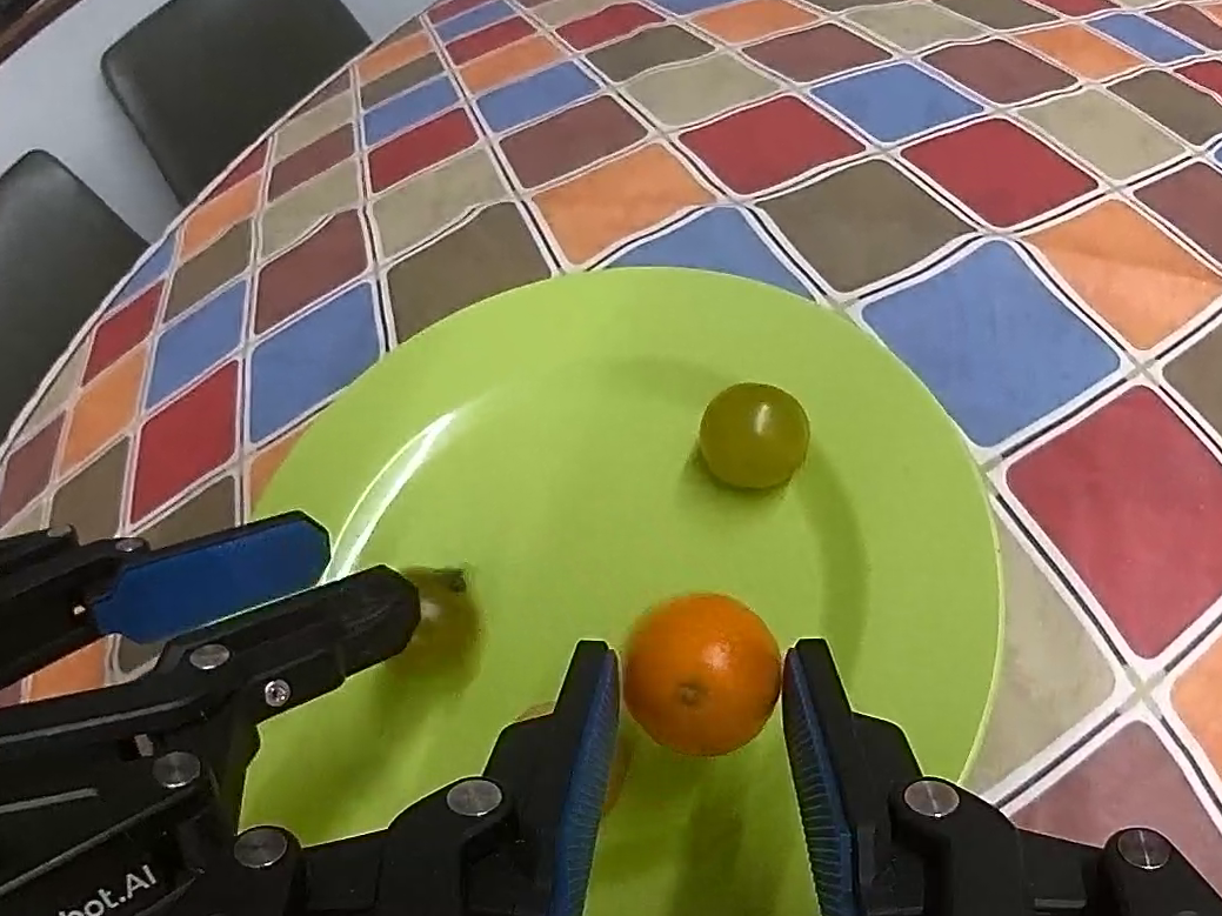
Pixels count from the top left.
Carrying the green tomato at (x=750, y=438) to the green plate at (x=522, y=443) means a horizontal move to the left in the frame.
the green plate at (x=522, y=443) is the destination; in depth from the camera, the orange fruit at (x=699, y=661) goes farther
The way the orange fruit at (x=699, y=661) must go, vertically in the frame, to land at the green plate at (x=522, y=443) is up.
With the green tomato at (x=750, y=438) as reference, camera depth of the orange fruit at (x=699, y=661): closer.
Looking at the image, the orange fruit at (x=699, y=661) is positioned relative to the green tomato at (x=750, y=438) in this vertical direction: down.
